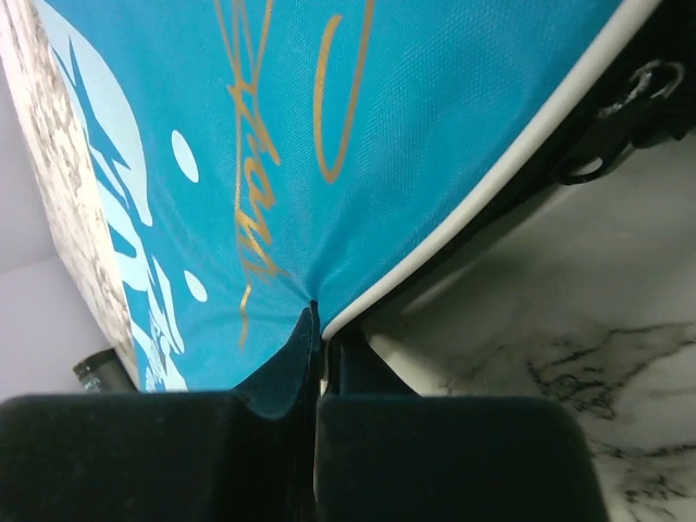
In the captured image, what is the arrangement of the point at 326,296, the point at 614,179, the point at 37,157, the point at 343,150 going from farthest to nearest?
1. the point at 37,157
2. the point at 326,296
3. the point at 343,150
4. the point at 614,179

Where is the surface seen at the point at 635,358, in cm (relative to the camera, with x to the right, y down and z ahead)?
(5.8, 1.9, 8.5)

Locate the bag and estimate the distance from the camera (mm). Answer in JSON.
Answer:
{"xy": [359, 131], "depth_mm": 110}

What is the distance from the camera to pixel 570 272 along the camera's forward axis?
88 millimetres

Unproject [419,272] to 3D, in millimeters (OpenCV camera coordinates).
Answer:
(19, 3, 118)

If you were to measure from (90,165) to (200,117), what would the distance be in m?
0.245

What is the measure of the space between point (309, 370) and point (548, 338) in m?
0.055

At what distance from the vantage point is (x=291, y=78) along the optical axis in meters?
0.121

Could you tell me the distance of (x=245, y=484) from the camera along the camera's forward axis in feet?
0.147

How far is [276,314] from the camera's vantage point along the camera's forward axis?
17.4cm

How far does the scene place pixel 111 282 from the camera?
49.7 centimetres

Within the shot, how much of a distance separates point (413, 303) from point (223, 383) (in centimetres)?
15.2

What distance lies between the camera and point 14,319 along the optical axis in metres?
0.750

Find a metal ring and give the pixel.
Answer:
[644,85]

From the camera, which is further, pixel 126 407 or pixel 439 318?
pixel 439 318

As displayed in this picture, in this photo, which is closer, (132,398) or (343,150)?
(132,398)

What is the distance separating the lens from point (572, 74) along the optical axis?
72 mm

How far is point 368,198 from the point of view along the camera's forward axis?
115mm

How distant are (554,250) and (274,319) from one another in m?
0.118
